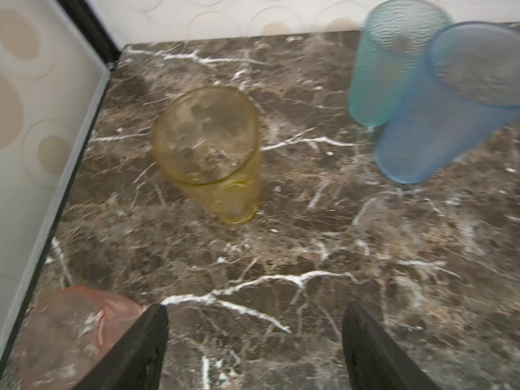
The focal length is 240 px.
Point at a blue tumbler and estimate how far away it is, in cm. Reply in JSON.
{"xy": [484, 74], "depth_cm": 21.0}
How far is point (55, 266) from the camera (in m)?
0.299
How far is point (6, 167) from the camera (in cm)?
32.2
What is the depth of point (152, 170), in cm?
33.8
